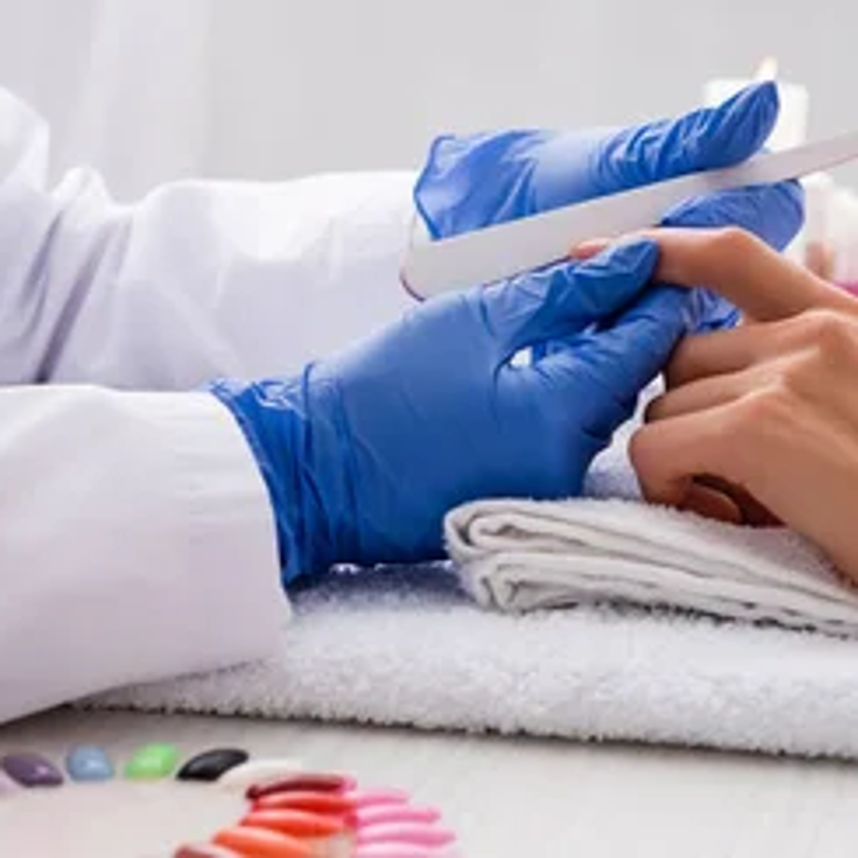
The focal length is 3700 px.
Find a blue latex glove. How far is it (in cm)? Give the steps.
Location: (457, 407)
Endpoints: (271, 502), (688, 292)
Span in pixels = sqrt((688 - 271)^2 + (502 - 292)^2) = 467 px
Physical span ≈ 16.3 cm
Depth = focal length * physical span / span in pixels = 3700 * 16.3 / 467 = 129.1 cm
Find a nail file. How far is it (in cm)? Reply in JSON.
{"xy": [604, 218], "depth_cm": 137.7}
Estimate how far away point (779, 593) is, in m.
1.269
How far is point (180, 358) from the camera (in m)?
1.571
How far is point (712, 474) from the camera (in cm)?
130.7
